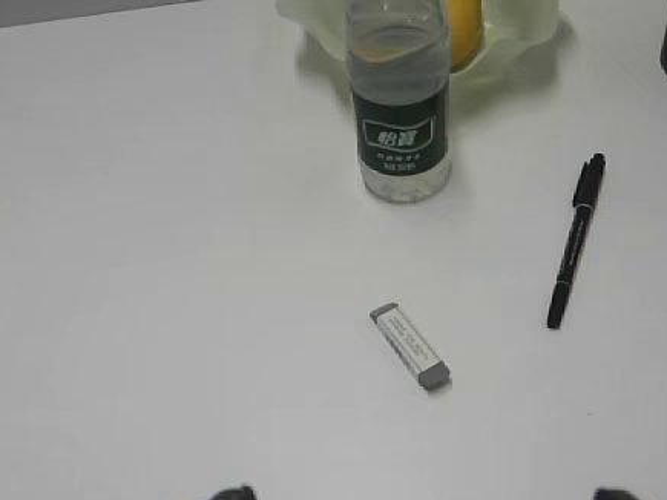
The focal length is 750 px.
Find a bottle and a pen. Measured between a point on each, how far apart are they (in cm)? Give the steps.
Bottle: pixel (397, 39), depth ≈ 40.5 cm
Pen: pixel (589, 184), depth ≈ 47.3 cm
Offset across the image ≈ 13.5 cm
Depth offset = 47.3 - 40.5 = 6.8 cm
Straight-line distance = √(offset across the image² + depth offset²) = √(13.5² + 6.8²) = 15.1 cm
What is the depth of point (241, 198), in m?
0.498
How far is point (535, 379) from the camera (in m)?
0.401
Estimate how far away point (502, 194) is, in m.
0.486
